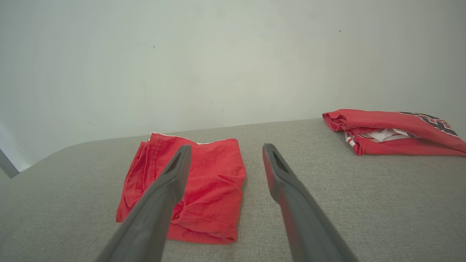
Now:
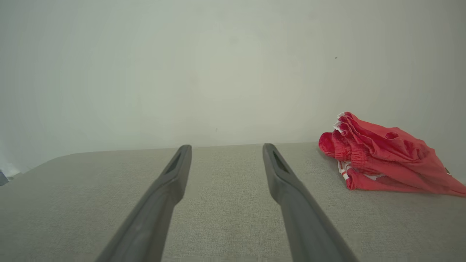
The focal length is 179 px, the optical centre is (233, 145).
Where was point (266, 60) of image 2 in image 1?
[268, 37]
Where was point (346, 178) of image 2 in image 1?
[353, 144]
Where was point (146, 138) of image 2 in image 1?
[151, 124]
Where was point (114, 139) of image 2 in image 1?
[120, 128]
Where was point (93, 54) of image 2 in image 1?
[94, 41]
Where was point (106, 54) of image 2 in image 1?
[106, 40]
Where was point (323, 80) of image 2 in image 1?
[327, 55]
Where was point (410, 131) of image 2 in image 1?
[417, 104]
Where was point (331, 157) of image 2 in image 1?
[336, 131]
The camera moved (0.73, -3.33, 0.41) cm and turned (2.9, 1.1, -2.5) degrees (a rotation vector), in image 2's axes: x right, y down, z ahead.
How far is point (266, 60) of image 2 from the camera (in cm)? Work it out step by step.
Same point in image 1: (268, 37)
Lens distortion: small
With the camera's turn undone = (268, 37) rotated by (-2.9, -1.1, 2.5) degrees = (268, 51)
Shift in y = 51 - 60 = -9 px, too small to triangulate
Estimated depth ~ 54.8 cm
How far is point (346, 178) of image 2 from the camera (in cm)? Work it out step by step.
Same point in image 1: (353, 144)
Lens distortion: small
With the camera's turn undone = (353, 144) rotated by (-2.9, -1.1, 2.5) degrees = (348, 158)
Shift in y = 158 - 178 = -20 px
Pixels from centre = 158 - 145 = 13 px
Depth = (focal length * move down - pixels from centre * move ahead) / shift = (179 * (-3.33) - 13 * 0.41) / (-20) = (-596.07 - 5.33) / (-20) = -601.4 / (-20) = 30.1 cm
